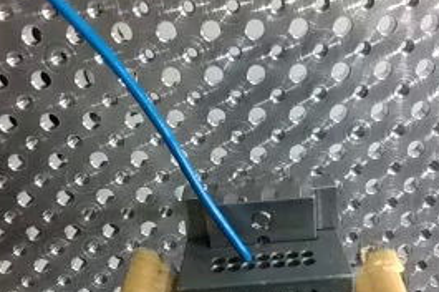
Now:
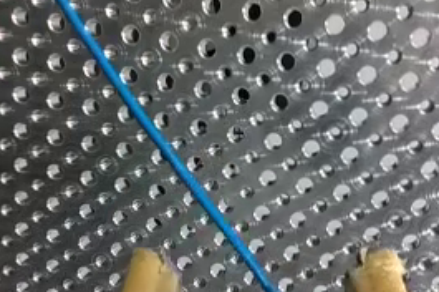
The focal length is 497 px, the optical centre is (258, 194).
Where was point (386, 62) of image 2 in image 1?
out of view
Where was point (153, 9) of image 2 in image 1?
out of view
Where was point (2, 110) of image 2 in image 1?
out of view
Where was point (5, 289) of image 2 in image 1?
out of view
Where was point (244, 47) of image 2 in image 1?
out of view
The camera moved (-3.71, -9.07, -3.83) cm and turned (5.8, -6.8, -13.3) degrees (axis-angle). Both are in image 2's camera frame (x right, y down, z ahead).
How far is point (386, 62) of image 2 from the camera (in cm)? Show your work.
Same point in image 1: out of view, so can't triangulate
Depth by eye: about 23.7 cm
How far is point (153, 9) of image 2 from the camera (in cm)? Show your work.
Same point in image 1: out of view, so can't triangulate
Depth by eye: about 24.7 cm
